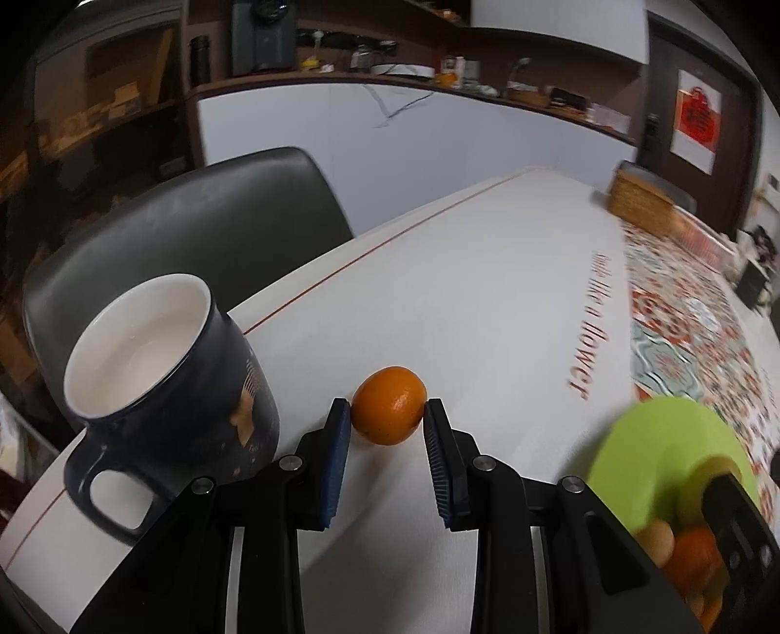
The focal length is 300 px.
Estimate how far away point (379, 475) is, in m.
0.14
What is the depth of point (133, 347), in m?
0.11
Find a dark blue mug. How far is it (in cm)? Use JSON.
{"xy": [161, 390], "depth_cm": 6.9}
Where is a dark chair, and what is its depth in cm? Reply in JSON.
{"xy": [195, 229], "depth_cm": 23.2}
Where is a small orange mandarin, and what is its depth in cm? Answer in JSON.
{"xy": [389, 412], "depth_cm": 11.4}
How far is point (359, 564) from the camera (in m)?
0.10
